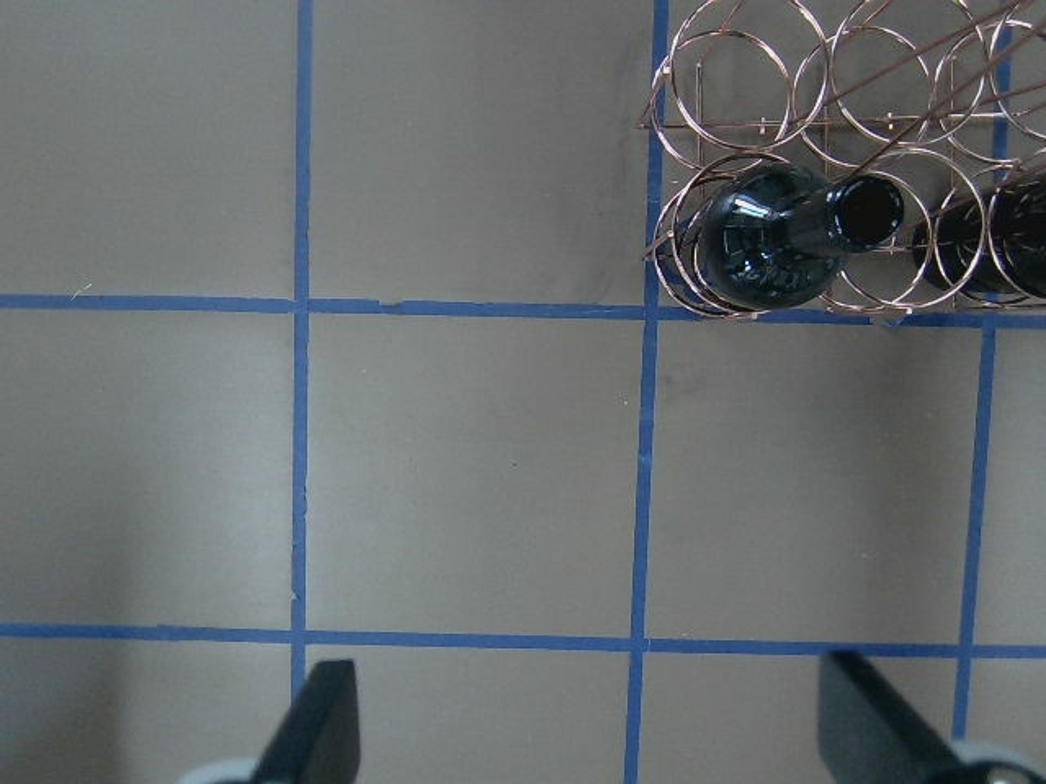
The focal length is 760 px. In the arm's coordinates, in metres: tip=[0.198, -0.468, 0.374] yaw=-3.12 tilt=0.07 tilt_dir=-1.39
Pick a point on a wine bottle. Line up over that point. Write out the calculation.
Wine bottle: pixel (775, 236)
Spot straight below the gripper: (551, 462)
Gap right in the image ~ 0.097 m
Gap up in the image ~ 0.123 m
Image right, in the arm's axes = (cos(yaw), sin(yaw)) = (cos(-3.12), sin(-3.12)) = (-1.000, -0.022)
Image up, in the arm's axes = (-sin(yaw), cos(yaw)) = (0.022, -1.000)
Move = gap right * image right + gap up * image up = 0.097 * (-1.000, -0.022) + 0.123 * (0.022, -1.000) = (-0.094, -0.125) m
New position = tip + move = (0.198, -0.468) + (-0.094, -0.125) = (0.104, -0.593) m
Length of the move = sqrt((-0.094)**2 + (-0.125)**2) = 0.156 m
Lined up to begin with (within 0.02 m)? 0.156 >= 0.02, so no
